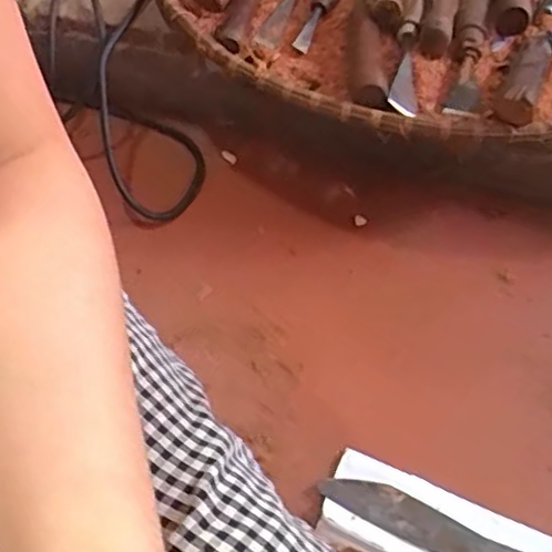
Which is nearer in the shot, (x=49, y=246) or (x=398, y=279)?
(x=49, y=246)

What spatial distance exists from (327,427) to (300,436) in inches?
0.77

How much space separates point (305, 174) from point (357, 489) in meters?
0.273

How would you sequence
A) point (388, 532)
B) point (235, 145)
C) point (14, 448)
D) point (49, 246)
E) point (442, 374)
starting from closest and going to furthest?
point (14, 448) < point (49, 246) < point (388, 532) < point (442, 374) < point (235, 145)

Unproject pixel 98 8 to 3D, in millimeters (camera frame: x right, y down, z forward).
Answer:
(-152, -229, 556)

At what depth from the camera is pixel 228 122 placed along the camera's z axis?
58.0 centimetres

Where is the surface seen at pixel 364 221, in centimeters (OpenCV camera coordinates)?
(7.5, -4.7, 55.7)

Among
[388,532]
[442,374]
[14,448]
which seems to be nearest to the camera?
[14,448]

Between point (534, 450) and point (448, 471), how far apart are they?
0.215ft

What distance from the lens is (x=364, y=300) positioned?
0.520m

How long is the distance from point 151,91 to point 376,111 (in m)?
0.240

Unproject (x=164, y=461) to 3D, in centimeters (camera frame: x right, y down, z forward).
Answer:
(-4.5, 7.5, 27.2)

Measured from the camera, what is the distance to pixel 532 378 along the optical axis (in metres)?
0.493

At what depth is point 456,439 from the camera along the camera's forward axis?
1.521 ft

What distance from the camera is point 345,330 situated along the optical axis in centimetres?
50.3

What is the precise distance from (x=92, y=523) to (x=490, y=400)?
34.3 centimetres

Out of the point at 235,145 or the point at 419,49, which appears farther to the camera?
the point at 235,145

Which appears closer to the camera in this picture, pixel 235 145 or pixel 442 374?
pixel 442 374

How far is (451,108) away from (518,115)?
4.7cm

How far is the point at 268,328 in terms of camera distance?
0.506m

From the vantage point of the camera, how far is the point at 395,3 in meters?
0.497

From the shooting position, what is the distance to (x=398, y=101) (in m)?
0.469

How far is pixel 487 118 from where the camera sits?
46.2 cm
